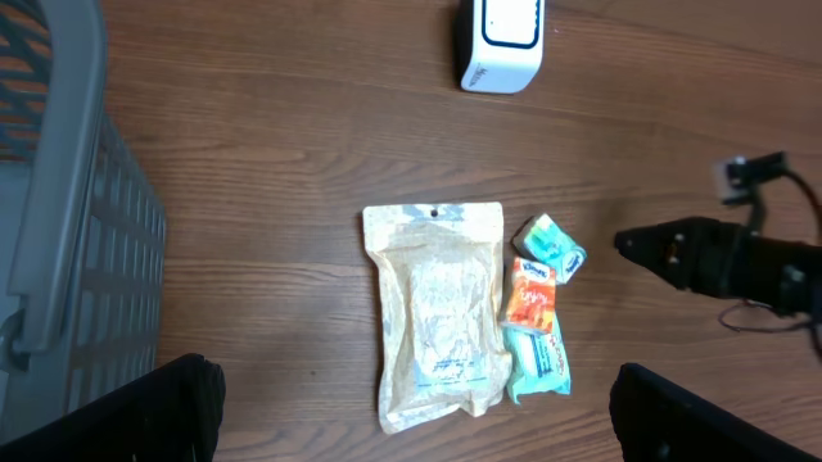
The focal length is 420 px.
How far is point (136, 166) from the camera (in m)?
0.27
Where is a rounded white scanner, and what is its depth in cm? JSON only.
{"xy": [501, 25], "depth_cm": 46.7}
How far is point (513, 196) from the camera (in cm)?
51.4
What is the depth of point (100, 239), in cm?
21.2
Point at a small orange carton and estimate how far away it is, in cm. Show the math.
Position in the image: (532, 299)
Opposite edges: (527, 330), (537, 264)
Size in pixels = √((537 − 527)² + (330 − 264)²) = 67 px
True size ≈ 7.3 cm
Depth = focal length × true size / size in pixels = 420 × 7.3 / 67 = 45.8 cm
